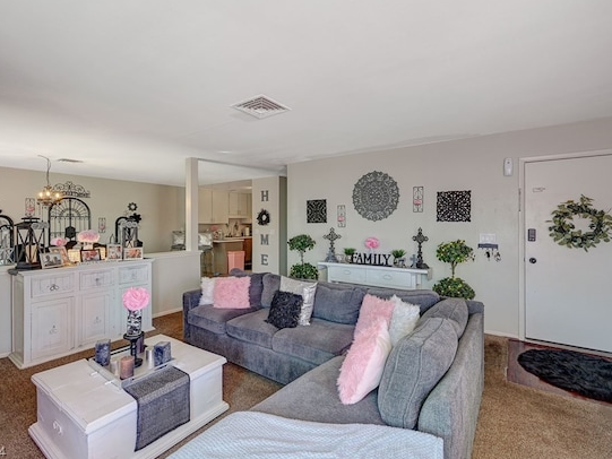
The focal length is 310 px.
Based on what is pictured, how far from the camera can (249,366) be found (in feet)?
9.14

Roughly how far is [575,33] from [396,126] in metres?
1.69

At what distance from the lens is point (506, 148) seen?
3.60 meters

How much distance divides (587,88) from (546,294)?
218 cm

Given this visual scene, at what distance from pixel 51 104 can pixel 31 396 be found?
240cm

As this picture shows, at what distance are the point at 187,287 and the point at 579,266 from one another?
5.07 meters

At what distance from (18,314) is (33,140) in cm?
213

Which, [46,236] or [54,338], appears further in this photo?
[46,236]

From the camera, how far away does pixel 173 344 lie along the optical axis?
2.43 m

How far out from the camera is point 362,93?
246cm

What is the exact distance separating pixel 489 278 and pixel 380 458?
329cm

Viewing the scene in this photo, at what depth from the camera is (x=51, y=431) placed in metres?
1.85

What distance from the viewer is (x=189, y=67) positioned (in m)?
2.01

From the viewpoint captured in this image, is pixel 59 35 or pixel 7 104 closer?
pixel 59 35

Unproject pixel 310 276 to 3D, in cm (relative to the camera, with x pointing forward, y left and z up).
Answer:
(484, -7, -74)

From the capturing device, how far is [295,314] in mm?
2793

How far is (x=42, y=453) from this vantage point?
184cm

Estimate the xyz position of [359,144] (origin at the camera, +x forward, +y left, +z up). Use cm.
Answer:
(410, -71, 115)

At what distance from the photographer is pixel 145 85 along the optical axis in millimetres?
2266

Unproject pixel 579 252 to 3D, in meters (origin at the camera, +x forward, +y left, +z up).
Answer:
(3.30, -2.92, -0.25)

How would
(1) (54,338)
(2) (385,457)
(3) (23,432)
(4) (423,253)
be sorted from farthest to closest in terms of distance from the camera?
(4) (423,253), (1) (54,338), (3) (23,432), (2) (385,457)

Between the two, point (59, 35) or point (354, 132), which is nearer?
point (59, 35)

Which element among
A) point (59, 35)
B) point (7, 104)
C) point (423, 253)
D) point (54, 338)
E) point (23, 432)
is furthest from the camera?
point (423, 253)
